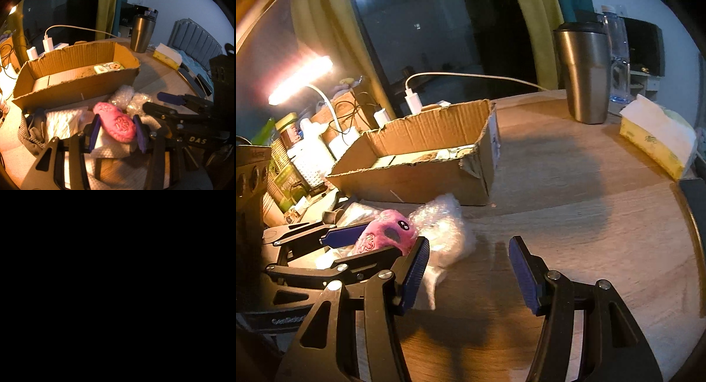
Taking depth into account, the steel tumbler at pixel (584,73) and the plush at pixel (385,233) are 31.0 centimetres apart.
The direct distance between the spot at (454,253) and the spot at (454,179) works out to 6.5 centimetres.
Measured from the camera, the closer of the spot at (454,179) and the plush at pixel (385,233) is the plush at pixel (385,233).
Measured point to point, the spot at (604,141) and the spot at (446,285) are 26.6 centimetres apart.
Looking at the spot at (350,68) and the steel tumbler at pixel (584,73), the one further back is the spot at (350,68).
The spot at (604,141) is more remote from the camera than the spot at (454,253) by 7.1 centimetres.
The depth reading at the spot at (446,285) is 13.6 centimetres.
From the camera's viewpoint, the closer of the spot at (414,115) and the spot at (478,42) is the spot at (414,115).
